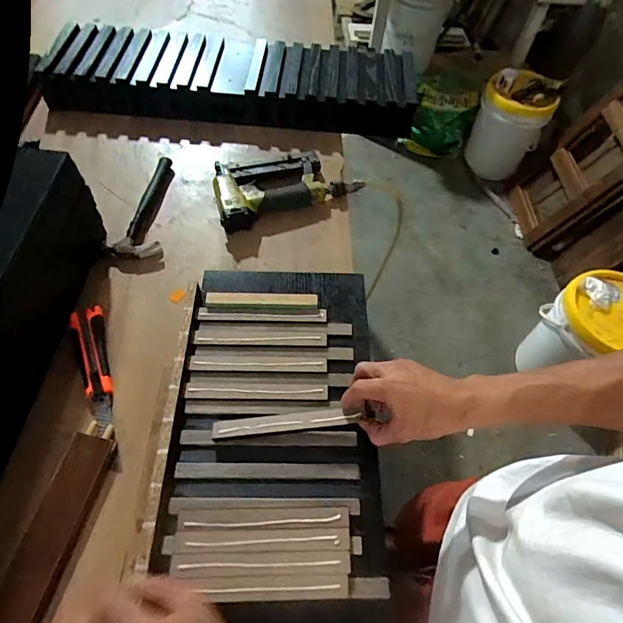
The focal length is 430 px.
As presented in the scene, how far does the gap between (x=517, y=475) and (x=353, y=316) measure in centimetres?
27.0

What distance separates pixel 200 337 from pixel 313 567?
0.296 meters

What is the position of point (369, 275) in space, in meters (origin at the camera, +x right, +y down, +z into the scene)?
(0.247, -0.156, 1.857)

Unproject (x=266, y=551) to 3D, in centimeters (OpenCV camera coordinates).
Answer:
(-4.5, 23.9, 43.1)

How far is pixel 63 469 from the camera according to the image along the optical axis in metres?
0.466

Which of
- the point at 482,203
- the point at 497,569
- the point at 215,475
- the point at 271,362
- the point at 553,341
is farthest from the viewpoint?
the point at 482,203

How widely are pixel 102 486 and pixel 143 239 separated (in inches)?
14.19

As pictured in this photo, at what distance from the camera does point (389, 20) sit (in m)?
2.085

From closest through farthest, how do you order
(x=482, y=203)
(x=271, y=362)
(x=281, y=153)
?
(x=271, y=362)
(x=281, y=153)
(x=482, y=203)

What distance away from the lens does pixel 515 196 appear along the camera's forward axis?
2.105 m

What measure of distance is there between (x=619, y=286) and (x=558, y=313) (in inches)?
7.91

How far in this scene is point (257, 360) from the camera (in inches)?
21.67

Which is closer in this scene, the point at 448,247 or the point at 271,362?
the point at 271,362

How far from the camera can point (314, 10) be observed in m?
0.956

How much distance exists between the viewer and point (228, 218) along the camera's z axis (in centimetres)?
66.2

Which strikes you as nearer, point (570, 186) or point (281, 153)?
point (281, 153)

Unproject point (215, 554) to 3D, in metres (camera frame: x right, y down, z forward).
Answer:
(-0.094, 0.240, 0.428)

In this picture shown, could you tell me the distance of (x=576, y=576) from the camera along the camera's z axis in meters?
0.274

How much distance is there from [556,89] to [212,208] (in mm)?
2001

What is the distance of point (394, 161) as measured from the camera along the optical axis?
2.130 meters

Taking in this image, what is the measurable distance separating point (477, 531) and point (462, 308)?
141.0cm

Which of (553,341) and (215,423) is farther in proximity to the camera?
(553,341)

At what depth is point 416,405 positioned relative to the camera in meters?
0.425
